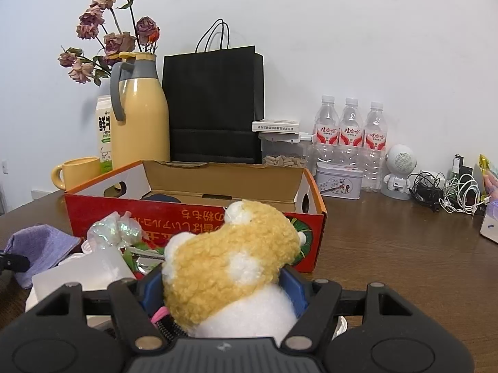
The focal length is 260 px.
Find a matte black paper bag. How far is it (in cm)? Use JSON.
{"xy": [213, 91], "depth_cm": 55.5}
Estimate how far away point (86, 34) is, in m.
0.52
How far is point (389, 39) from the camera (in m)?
0.45
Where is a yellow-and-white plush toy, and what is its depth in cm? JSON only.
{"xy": [221, 290], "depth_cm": 10.7}
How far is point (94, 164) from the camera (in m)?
0.51
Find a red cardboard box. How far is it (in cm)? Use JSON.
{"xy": [204, 188], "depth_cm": 49.4}
